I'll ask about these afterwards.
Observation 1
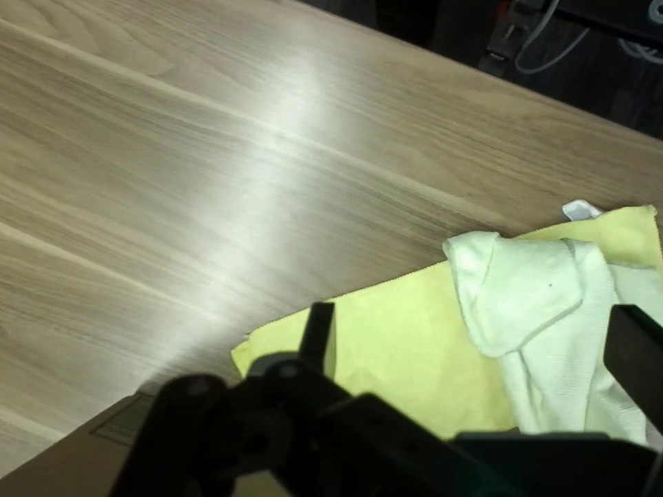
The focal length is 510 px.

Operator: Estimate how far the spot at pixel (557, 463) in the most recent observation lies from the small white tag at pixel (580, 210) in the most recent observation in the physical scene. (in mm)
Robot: 377mm
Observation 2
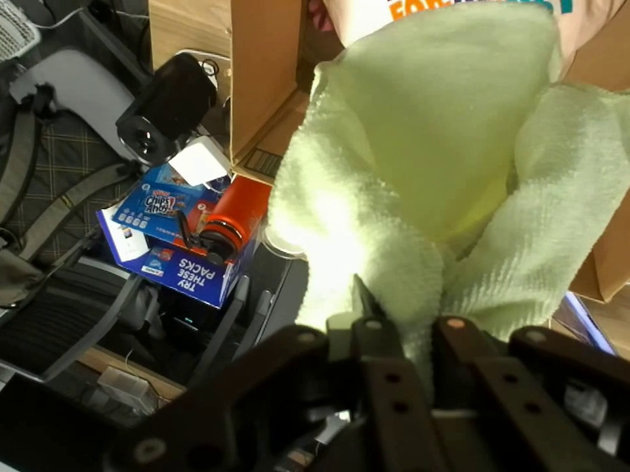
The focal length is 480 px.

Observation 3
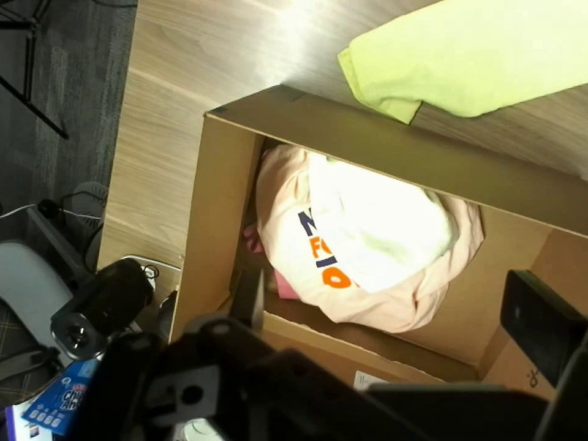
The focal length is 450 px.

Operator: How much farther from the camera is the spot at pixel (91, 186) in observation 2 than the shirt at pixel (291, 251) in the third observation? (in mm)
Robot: 694mm
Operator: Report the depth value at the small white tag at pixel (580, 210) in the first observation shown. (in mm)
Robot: 414mm
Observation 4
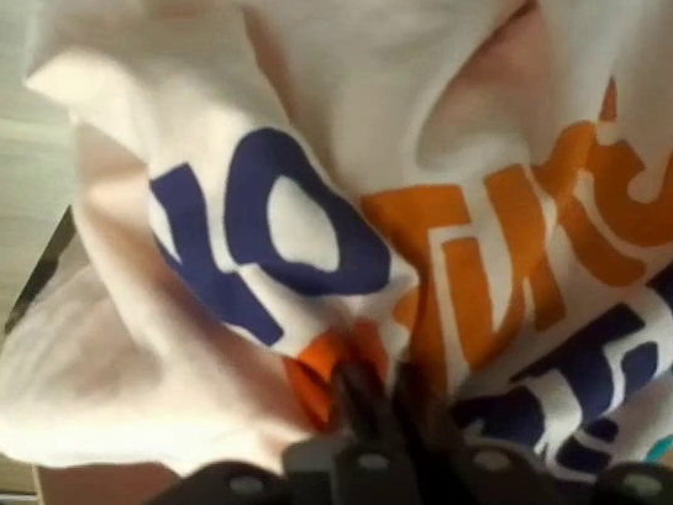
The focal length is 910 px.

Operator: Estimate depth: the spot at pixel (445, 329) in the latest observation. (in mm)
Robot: 166mm
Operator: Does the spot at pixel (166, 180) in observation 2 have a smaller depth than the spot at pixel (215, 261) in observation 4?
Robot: no
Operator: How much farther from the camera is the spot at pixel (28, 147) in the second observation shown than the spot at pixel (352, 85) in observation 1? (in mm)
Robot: 907mm
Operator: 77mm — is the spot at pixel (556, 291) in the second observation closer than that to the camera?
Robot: no
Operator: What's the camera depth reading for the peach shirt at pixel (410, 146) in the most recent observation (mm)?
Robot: 178mm
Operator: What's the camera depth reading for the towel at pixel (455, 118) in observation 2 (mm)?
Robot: 206mm
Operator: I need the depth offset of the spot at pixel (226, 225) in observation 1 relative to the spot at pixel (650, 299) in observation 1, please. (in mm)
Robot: 74mm
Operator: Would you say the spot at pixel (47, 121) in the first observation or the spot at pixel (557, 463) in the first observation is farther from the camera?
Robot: the spot at pixel (47, 121) in the first observation
